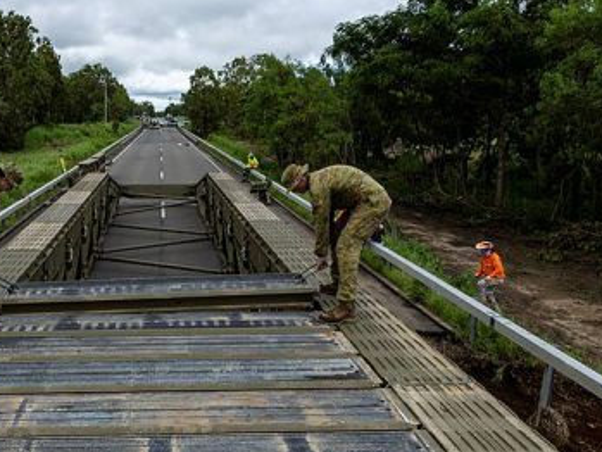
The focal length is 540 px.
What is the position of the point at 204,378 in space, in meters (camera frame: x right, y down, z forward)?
(-0.69, 1.06, 3.78)

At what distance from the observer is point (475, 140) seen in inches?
861

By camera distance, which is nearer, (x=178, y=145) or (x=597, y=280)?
(x=597, y=280)

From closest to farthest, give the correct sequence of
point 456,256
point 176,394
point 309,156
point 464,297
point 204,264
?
point 176,394 → point 464,297 → point 204,264 → point 456,256 → point 309,156

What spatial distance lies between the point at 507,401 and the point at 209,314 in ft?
9.04

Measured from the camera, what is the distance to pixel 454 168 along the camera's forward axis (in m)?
22.2

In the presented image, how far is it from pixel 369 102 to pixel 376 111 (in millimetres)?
511

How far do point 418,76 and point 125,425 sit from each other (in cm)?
1510

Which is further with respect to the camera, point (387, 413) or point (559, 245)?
point (559, 245)

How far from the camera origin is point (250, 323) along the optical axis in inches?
195

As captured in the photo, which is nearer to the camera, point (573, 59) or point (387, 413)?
point (387, 413)

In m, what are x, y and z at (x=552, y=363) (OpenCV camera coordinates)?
(1.50, 0.86, 3.98)

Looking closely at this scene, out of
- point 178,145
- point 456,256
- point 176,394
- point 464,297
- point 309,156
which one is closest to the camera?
point 176,394

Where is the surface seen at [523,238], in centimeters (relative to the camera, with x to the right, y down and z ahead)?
(557, 30, 1635)

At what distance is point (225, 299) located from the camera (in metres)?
5.24

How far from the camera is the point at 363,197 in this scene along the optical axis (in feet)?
17.4

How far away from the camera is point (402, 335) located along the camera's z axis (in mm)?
5003

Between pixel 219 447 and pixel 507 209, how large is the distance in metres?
16.8

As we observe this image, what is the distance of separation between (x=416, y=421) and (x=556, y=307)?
26.9ft

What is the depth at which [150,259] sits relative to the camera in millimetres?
11439

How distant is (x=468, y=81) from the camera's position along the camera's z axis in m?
16.3

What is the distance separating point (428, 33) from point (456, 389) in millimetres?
14316

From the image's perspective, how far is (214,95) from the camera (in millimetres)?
48169
